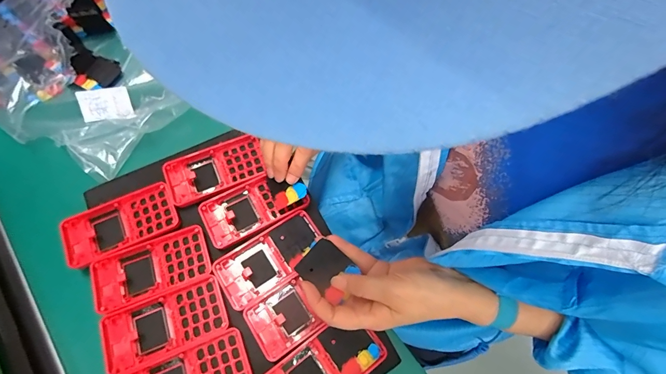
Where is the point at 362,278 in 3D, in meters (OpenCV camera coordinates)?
(0.028, 0.085, 0.313)

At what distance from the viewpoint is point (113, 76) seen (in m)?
0.492

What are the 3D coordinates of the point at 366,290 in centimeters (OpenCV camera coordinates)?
(3.0, 9.5, 30.7)

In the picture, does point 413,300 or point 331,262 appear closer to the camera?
point 413,300

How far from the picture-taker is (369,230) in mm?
454

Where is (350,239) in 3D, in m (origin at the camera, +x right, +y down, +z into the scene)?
(0.024, 0.072, 0.467)

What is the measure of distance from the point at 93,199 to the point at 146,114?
0.406 ft

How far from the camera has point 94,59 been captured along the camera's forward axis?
1.647ft

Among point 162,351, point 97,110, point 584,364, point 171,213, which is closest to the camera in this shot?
point 584,364

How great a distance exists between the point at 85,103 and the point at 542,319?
2.002ft

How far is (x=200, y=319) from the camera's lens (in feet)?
1.184

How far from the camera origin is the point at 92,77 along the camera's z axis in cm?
48.5

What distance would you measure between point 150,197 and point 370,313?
30.0 centimetres

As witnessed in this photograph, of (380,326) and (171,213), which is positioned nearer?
(380,326)

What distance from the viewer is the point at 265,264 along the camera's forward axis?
15.21 inches

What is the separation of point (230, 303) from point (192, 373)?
73mm

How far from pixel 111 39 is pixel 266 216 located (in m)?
0.394

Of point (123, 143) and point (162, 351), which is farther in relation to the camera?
point (123, 143)

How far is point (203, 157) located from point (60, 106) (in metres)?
0.214

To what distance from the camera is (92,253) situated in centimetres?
38.7

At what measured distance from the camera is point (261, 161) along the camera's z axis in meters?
0.440

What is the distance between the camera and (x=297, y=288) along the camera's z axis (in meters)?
0.378

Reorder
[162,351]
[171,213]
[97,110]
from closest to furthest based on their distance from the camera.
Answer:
[162,351] < [171,213] < [97,110]
